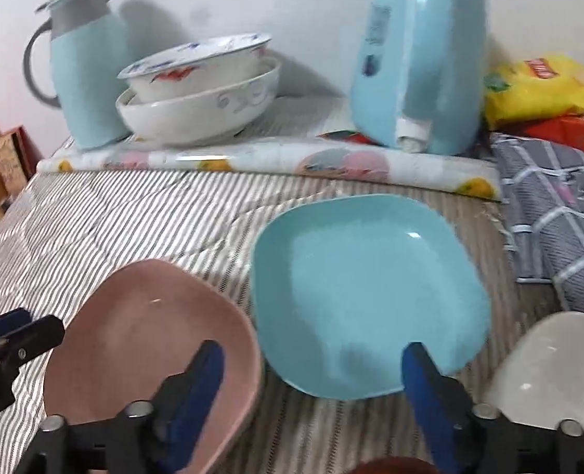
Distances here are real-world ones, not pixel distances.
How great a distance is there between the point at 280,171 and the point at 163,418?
0.252 meters

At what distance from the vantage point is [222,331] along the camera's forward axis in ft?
0.579

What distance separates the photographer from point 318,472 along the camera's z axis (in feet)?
0.464

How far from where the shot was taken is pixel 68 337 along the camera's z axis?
0.175 meters

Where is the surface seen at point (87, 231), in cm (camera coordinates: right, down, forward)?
(-21.5, -1.0, 28.7)

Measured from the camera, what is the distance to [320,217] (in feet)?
0.777

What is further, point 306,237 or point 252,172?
point 252,172

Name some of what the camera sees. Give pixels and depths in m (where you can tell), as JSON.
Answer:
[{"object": "white bowl", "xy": [577, 383]}, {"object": "blue electric kettle", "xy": [421, 50], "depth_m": 0.181}, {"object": "light blue plate", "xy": [369, 294], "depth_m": 0.209}]

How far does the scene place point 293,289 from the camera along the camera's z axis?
8.41 inches

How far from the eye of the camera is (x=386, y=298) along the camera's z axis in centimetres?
20.6

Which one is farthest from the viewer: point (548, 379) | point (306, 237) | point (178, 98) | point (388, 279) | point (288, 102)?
point (288, 102)

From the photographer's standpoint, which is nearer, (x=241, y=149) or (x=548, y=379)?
(x=548, y=379)

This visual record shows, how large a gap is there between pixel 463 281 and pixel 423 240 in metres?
0.046

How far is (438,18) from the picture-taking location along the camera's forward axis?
0.540 ft

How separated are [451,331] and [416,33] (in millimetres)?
202

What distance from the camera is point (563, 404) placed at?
126mm

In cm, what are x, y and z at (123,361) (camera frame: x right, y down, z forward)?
(-11.7, 8.2, 18.5)

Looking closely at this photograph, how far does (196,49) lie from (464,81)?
344 mm
